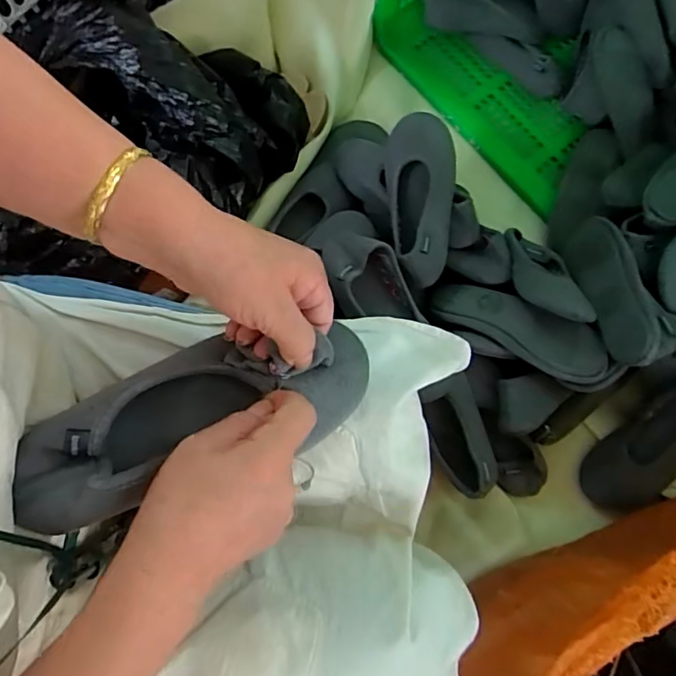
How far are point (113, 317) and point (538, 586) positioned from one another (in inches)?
21.72

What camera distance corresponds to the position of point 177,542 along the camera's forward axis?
266 mm

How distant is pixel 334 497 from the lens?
1.372 feet

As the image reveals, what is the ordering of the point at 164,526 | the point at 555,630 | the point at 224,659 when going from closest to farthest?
1. the point at 164,526
2. the point at 224,659
3. the point at 555,630

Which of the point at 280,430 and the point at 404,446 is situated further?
the point at 404,446

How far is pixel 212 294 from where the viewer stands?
302 mm

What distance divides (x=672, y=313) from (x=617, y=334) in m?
0.094

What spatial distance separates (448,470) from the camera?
29.05 inches

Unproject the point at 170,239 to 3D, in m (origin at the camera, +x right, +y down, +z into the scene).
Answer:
(-0.091, -0.053, 0.287)

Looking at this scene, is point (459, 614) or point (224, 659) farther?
point (459, 614)

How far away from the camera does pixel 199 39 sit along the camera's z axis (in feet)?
2.552

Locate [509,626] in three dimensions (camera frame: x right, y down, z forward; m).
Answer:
(0.184, 0.310, 0.568)

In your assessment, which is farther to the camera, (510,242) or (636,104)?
(636,104)

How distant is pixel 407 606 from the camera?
14.60 inches

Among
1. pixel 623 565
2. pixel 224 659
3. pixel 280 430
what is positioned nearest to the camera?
pixel 280 430

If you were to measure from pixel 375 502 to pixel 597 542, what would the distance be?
43.0 centimetres

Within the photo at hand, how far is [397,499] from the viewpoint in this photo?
0.432 metres

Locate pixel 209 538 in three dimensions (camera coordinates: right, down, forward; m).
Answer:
(-0.066, 0.103, 0.272)

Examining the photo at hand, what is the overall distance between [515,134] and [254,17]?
46.3cm

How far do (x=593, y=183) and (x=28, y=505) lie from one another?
849 mm

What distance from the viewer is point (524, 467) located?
0.765 metres

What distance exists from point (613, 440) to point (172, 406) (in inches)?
26.71

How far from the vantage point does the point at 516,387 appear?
27.86 inches
